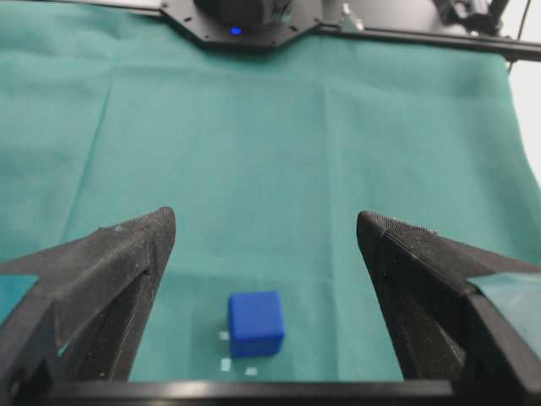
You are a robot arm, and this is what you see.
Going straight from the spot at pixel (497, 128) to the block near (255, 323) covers 38 centimeters.
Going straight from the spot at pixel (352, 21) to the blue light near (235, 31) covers 15 centimeters.
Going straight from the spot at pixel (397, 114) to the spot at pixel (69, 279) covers 55 centimeters.
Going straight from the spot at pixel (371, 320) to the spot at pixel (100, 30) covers 45 centimeters.
